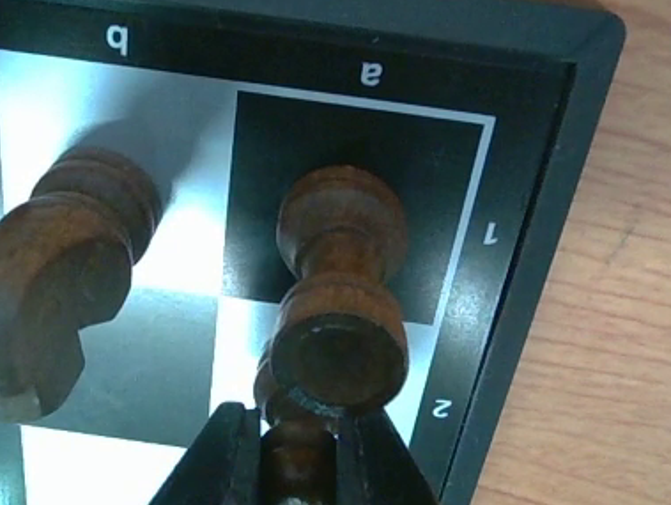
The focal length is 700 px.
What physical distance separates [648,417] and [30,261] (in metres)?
0.114

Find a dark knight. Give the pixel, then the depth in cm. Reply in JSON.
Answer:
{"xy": [55, 275], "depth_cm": 6.8}

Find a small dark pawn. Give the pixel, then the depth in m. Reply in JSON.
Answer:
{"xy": [296, 484], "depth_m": 0.084}

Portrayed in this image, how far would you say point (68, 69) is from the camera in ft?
0.279

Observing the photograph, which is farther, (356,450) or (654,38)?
(654,38)

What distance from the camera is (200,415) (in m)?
0.114

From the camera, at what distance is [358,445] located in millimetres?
78

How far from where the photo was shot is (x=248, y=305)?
103 millimetres

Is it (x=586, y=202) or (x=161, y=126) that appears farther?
(x=586, y=202)

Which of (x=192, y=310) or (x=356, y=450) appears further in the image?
(x=192, y=310)

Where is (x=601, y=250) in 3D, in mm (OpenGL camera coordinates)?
(43, 0, -116)

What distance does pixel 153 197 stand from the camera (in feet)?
0.302

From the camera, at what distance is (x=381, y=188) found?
0.090m

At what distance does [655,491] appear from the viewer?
5.62 inches

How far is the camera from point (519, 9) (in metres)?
0.082

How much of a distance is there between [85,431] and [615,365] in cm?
9.3

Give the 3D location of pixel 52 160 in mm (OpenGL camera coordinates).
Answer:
(-39, 12, -92)

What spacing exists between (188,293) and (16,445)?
4.6 cm

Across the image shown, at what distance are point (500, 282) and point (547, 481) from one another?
61 millimetres
